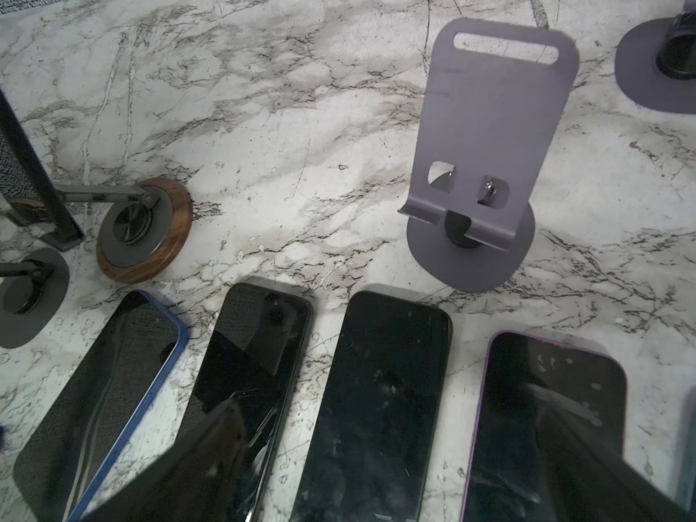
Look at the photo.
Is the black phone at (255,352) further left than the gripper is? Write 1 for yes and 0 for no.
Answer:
1
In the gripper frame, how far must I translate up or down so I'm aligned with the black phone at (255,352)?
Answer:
Move the gripper 68 millimetres down.
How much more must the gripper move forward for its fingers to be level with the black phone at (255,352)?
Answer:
Looks like 98 millimetres.
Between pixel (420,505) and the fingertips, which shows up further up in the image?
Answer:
In the image, the fingertips appear further up.
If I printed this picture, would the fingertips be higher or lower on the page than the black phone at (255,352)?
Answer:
In the picture, the fingertips appear lower than the black phone at (255,352).
